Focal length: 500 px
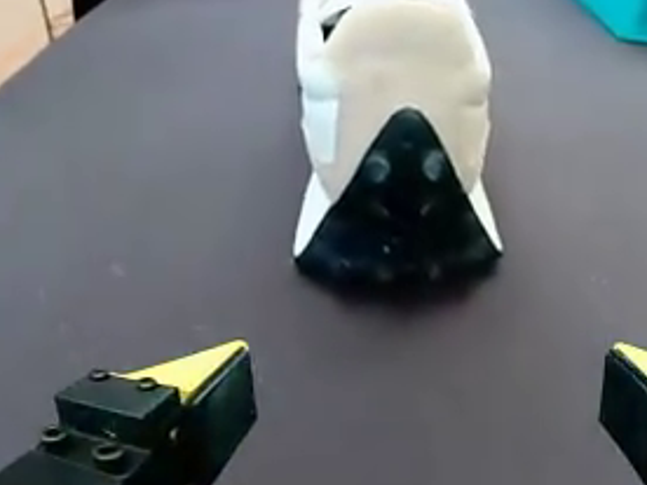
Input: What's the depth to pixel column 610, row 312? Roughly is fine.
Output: 0.19 m.
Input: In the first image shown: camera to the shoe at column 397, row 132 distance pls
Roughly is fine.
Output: 0.16 m.
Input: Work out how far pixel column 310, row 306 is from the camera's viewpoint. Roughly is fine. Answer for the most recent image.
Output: 0.21 m.
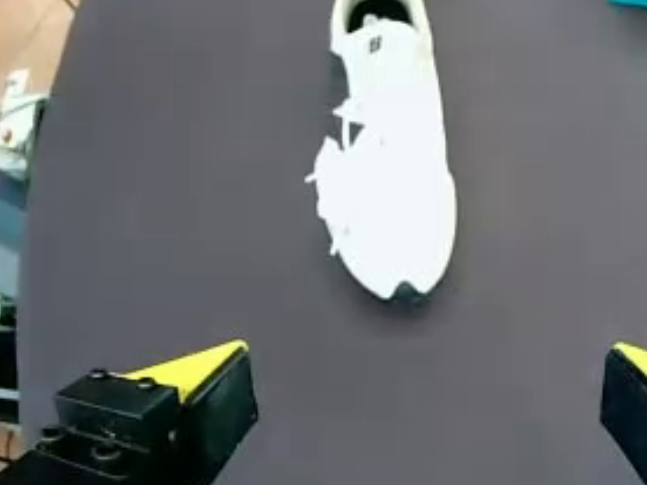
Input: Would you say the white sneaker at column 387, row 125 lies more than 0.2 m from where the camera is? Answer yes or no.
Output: Yes.
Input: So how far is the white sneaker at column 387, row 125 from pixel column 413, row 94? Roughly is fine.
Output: 0.03 m.
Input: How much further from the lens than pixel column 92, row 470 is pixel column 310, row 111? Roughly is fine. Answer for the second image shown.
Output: 0.38 m.
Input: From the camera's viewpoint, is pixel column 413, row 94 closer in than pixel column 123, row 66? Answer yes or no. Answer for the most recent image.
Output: Yes.
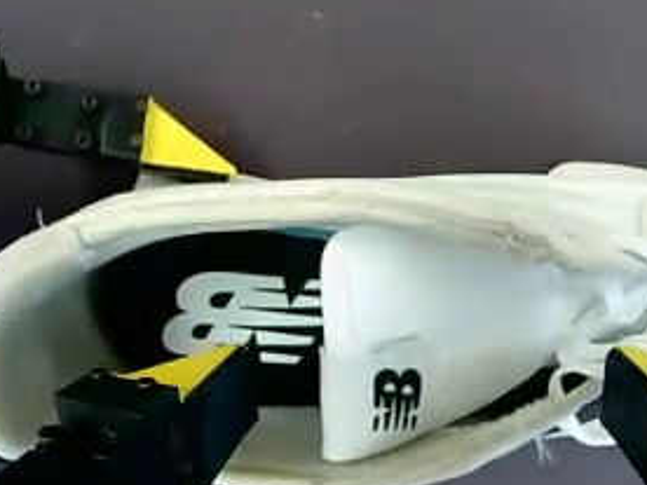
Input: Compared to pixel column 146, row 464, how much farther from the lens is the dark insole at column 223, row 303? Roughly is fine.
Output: 0.08 m.
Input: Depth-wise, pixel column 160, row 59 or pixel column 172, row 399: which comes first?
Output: Pixel column 172, row 399.
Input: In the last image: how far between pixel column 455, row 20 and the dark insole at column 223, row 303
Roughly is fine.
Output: 0.15 m.
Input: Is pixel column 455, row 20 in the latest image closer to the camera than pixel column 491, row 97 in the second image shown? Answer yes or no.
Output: Yes.
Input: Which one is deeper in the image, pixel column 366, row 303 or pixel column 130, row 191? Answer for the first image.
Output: Pixel column 130, row 191.
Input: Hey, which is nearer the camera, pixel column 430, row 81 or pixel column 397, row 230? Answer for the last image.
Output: Pixel column 397, row 230.
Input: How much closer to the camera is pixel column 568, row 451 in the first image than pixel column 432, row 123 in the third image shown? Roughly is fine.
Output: 0.04 m.
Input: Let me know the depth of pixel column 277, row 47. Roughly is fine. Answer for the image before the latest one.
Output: 0.47 m.
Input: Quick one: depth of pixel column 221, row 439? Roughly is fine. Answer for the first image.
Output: 0.11 m.
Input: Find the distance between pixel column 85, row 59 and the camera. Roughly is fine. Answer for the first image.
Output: 0.44 m.
